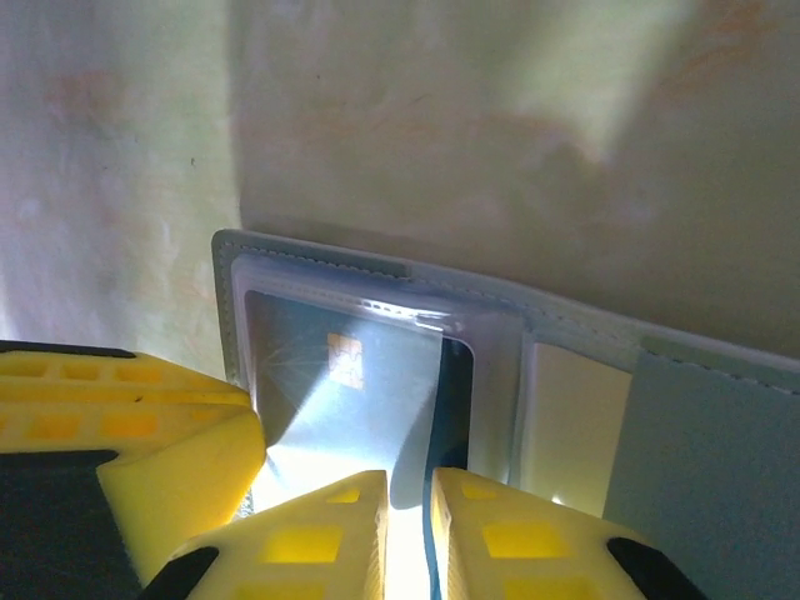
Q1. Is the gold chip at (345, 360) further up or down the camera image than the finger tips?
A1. Up.

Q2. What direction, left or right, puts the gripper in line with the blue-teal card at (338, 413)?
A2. Left.

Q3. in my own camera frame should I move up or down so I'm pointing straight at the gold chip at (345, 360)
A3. Up.

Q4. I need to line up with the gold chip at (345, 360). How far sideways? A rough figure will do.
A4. Left: 14 mm.

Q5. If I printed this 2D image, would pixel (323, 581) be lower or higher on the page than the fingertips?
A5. Lower.

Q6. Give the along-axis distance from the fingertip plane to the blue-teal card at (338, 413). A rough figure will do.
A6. Approx. 16 mm.

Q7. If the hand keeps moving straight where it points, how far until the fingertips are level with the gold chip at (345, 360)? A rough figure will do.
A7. Approx. 16 mm.

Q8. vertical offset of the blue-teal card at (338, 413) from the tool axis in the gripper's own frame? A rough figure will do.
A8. Up: 6 mm.

